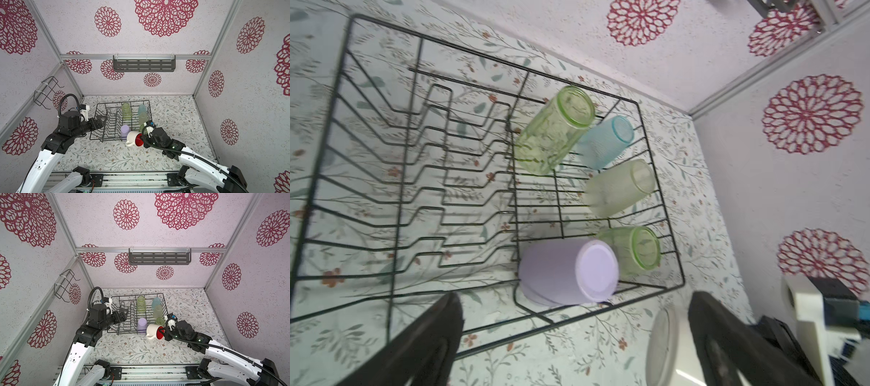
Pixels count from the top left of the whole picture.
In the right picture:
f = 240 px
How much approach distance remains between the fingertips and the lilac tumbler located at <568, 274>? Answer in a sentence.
Along the gripper's pointing direction, the lilac tumbler located at <568, 274> lies ahead of the fingertips by 4.9 inches.
